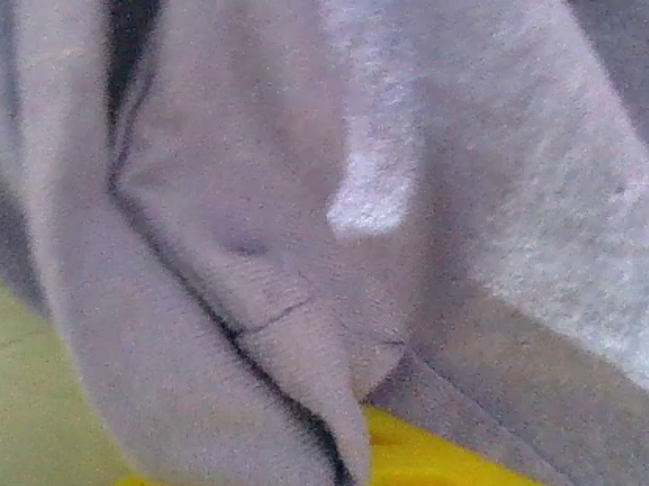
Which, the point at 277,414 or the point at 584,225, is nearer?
the point at 277,414

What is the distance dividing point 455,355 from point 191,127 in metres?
0.052

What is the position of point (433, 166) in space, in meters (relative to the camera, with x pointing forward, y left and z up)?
(0.089, -0.016, 0.011)

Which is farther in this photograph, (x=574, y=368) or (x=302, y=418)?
(x=574, y=368)

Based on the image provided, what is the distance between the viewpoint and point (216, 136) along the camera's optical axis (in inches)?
3.00

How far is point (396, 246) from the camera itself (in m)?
0.089

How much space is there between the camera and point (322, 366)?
0.232ft

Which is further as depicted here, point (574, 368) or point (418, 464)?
point (574, 368)

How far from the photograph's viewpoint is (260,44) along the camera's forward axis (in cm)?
7.7

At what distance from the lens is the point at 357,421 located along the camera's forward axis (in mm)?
71

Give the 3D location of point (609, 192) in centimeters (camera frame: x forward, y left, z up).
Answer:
(9.1, -4.2, 0.7)

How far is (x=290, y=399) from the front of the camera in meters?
0.070

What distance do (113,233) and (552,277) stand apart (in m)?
0.063

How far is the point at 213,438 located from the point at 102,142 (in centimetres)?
3.6

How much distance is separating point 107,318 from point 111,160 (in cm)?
1.9

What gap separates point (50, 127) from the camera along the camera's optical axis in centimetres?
6.8

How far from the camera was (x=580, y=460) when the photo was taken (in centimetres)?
10.1

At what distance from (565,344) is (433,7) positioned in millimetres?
54

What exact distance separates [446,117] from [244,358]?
0.044 meters

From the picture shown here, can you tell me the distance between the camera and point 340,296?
84 millimetres

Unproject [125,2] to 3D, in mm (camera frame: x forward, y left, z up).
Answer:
(71, 24, 29)
